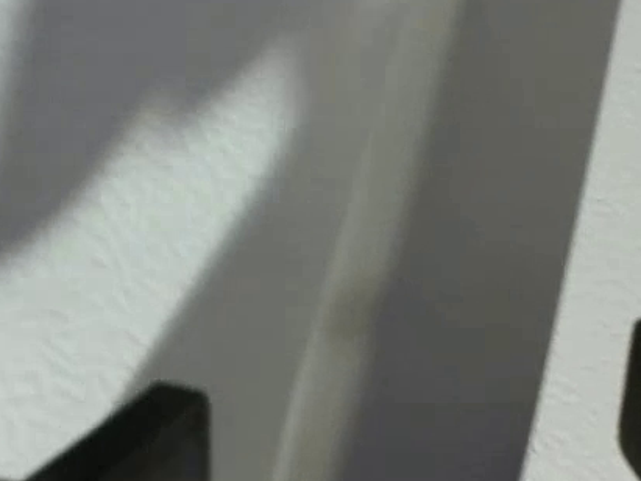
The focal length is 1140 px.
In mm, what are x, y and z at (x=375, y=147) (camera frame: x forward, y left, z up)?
(126, -6, 10)

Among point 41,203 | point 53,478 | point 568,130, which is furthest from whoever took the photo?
point 41,203

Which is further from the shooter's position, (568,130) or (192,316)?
(192,316)

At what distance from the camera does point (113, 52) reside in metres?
0.171

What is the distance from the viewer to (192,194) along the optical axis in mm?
175

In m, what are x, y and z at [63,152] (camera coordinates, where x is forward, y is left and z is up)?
(0.164, 0.038, 0.013)

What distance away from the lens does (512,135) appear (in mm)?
133

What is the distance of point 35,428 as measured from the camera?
0.156 m

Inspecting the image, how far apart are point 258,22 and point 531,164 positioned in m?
0.068

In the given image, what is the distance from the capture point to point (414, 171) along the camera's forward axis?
0.405 feet

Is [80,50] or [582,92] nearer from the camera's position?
[582,92]

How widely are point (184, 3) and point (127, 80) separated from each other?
17 mm

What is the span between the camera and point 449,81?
0.128m

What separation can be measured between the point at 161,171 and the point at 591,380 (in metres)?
0.107

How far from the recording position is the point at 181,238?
17.3cm

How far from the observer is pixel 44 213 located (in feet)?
0.529

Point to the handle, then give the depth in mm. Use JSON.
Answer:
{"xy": [342, 328], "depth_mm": 117}

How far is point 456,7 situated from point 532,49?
0.041ft
